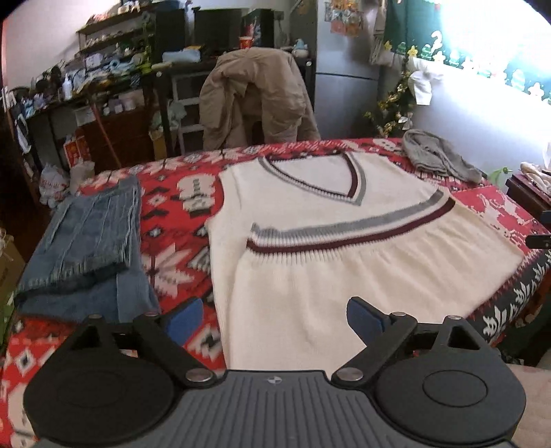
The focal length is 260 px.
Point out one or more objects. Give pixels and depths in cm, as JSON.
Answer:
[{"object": "white vest", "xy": [344, 241], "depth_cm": 28.6}]

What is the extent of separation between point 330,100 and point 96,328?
5.771 feet

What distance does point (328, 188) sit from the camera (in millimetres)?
401

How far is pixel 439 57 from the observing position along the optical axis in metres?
0.825

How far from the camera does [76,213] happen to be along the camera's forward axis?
298mm

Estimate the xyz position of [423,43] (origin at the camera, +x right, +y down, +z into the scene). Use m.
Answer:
(0.771, -1.026, 0.864)

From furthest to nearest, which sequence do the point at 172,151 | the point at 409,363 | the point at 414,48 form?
the point at 172,151, the point at 414,48, the point at 409,363

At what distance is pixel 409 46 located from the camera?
952 mm

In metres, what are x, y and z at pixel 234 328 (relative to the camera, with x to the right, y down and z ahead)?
(-0.033, 0.071, 0.197)

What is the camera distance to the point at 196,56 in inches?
45.32

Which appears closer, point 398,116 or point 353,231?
point 353,231

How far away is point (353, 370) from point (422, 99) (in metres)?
1.612

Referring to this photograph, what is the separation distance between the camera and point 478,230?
0.312m

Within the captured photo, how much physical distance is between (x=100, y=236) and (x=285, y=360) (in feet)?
0.826

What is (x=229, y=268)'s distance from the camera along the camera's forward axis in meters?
0.248

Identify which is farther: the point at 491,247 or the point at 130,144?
the point at 130,144

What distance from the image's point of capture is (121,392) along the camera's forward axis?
1.79 inches

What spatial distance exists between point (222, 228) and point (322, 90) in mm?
1533
